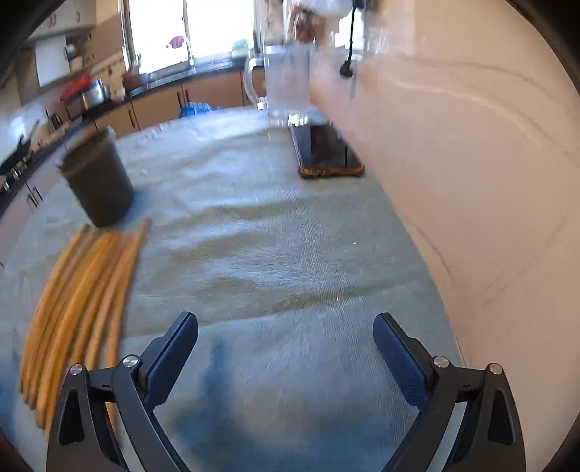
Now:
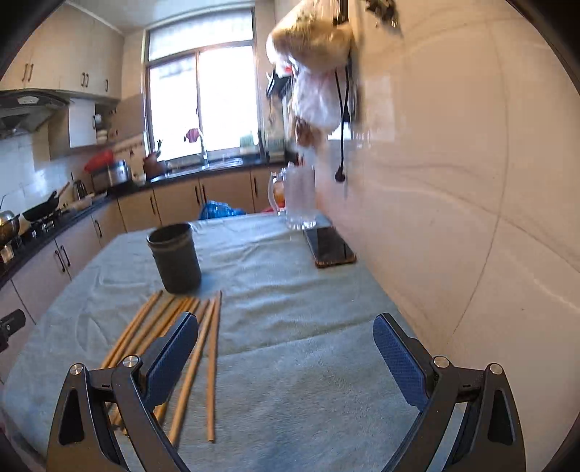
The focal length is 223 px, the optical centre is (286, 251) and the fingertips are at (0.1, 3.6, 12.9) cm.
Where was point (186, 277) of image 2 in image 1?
[110, 202]
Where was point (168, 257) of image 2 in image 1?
[78, 181]
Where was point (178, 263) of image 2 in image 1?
[93, 186]
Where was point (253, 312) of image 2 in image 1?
[182, 256]
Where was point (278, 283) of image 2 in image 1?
[234, 202]
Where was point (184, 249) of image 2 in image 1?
[99, 168]
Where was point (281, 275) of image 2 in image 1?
[242, 188]
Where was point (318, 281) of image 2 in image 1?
[301, 201]
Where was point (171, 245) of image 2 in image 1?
[74, 166]
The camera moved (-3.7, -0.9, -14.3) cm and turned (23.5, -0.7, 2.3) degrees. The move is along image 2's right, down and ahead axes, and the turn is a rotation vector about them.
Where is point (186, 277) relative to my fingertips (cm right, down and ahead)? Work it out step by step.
Match in image 1: (110, 202)
Lens distortion: too large to triangulate
Estimated depth ≈ 34.0 cm
Right of the camera ≈ -16.4 cm
Down from the camera ≈ 4.3 cm
From the fingertips = (right, down, depth) - fingertips = (-16.4, 4.3, 34.0) - (0.1, 3.6, 12.9) = (-16.5, 0.7, 21.1) cm
Would the fingertips close on that exact spot? no
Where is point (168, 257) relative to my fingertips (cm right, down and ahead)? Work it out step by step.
Match in image 1: (78, 181)
Lens distortion: too large to triangulate
Estimated depth ≈ 31.0 cm
Right of the camera ≈ -18.2 cm
Down from the camera ≈ 1.1 cm
From the fingertips = (right, down, depth) - fingertips = (-18.2, 1.1, 31.0) - (0.1, 3.6, 12.9) = (-18.3, -2.5, 18.1) cm
Would the fingertips close on that exact spot? no
